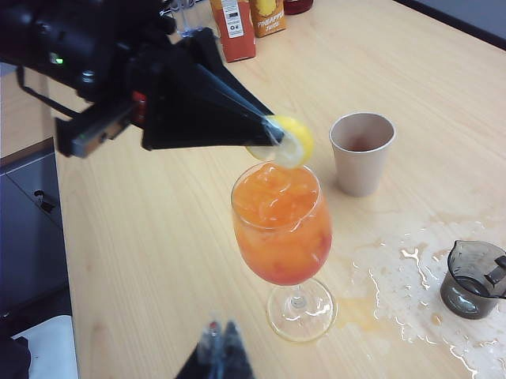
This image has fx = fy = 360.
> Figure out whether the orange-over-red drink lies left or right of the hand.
right
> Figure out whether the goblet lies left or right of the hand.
right
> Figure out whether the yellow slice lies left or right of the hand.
right
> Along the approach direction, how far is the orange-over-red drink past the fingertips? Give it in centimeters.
~14.5 cm
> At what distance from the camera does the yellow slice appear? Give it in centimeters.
~22.8 cm
